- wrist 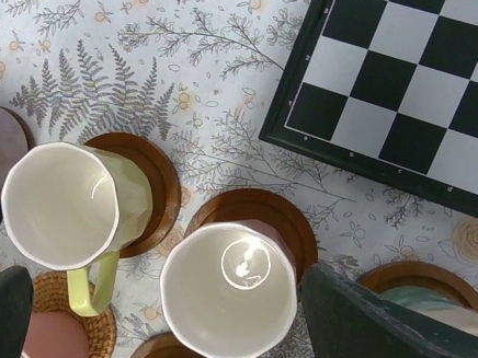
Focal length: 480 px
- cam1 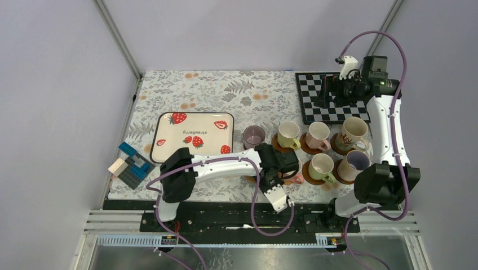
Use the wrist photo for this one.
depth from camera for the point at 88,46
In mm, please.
~416mm
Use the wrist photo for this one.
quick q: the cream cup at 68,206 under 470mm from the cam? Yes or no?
yes
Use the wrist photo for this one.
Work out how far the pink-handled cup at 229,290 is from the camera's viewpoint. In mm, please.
~346mm
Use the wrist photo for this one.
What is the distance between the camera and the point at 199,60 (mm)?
~405mm
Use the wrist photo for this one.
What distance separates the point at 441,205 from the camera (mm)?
~382mm
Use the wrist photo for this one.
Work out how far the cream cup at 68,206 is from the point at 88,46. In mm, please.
~156mm
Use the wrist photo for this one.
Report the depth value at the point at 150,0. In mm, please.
~410mm
